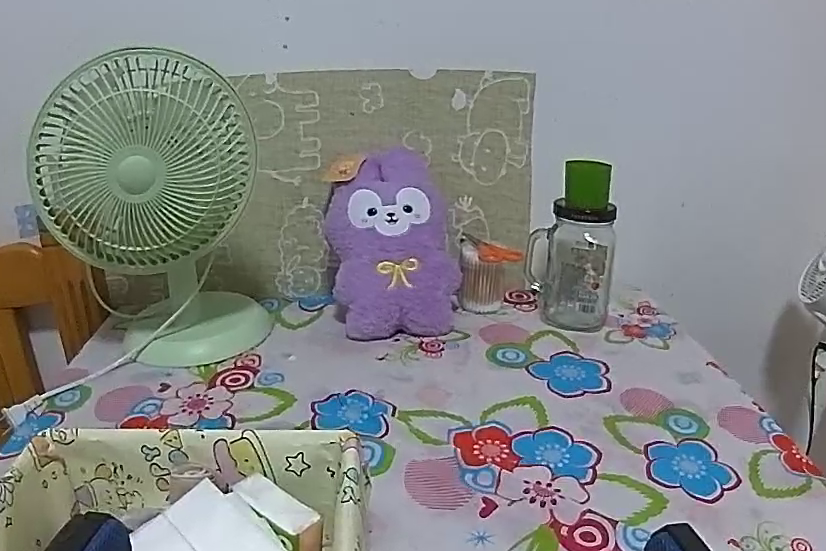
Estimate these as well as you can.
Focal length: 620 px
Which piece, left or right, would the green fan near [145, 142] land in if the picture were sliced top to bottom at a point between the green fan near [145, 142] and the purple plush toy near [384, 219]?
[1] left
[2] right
[1] left
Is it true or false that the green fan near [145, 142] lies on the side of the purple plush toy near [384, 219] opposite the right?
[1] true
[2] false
[1] true
